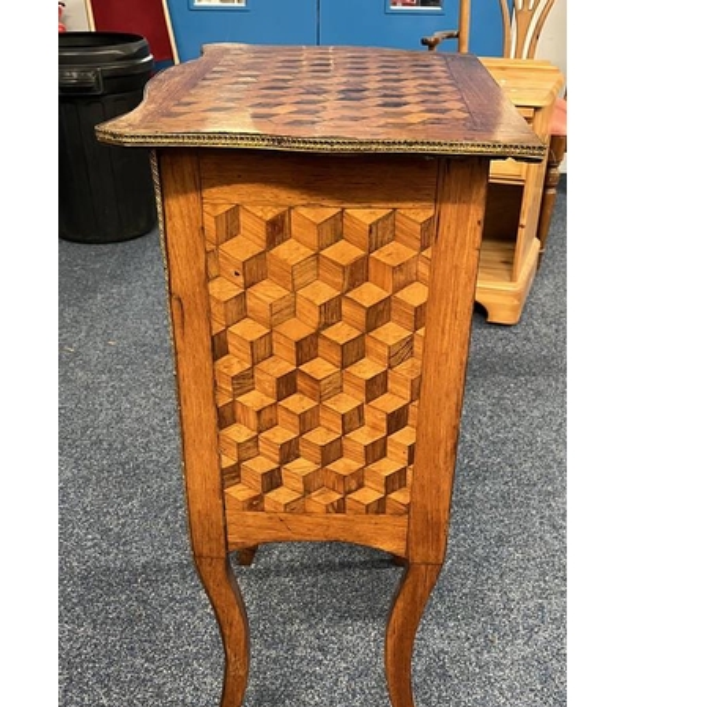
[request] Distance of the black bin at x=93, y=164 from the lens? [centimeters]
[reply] The depth is 364 cm.
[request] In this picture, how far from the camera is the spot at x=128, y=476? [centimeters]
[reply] It's 248 cm away.
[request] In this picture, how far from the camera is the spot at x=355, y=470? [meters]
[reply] The camera is 1.55 m from the spot at x=355, y=470.
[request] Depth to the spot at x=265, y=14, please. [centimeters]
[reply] Estimated at 408 cm.
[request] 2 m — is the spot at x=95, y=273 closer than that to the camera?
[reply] no
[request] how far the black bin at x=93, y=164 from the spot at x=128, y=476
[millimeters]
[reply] roughly 1500 mm
